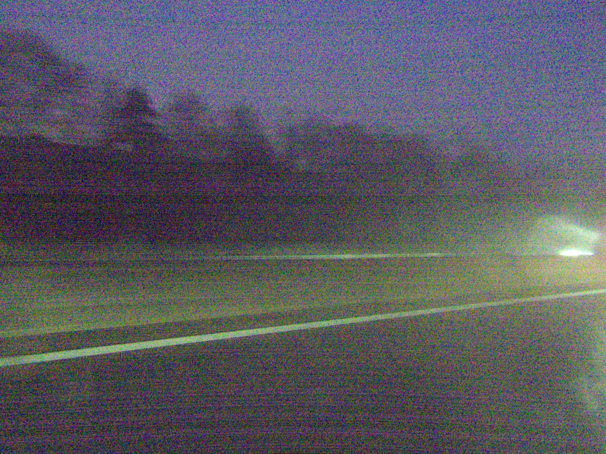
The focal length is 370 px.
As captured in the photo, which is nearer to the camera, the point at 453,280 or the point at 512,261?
the point at 453,280

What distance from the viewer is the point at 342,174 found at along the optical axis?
5304cm

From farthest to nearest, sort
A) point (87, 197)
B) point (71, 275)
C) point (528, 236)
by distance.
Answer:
point (528, 236) → point (87, 197) → point (71, 275)

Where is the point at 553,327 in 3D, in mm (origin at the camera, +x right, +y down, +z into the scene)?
(3970, 1531, 5915)

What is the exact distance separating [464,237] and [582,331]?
45.8 meters

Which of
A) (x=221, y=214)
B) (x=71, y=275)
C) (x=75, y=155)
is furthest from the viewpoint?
(x=75, y=155)

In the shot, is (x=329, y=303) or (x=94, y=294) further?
(x=329, y=303)

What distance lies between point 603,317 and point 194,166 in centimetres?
4096

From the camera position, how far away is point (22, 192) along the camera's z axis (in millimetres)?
26264

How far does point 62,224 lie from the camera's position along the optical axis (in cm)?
2730

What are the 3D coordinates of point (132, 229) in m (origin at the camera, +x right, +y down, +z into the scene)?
(-13.46, 0.15, 29.46)

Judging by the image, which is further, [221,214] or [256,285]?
[221,214]

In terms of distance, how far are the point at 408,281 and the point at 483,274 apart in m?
2.88

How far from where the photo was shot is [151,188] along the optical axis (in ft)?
103

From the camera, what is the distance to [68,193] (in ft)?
93.6

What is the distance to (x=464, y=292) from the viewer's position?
368 inches

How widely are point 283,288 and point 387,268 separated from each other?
8.87ft

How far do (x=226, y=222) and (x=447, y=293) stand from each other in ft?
89.3

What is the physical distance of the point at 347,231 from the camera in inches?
1583

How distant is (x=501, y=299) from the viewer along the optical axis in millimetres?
8460

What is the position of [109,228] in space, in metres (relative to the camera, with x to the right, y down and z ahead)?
(-14.99, 0.10, 28.90)

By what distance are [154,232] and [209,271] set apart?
25882mm

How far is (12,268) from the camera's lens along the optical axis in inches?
206
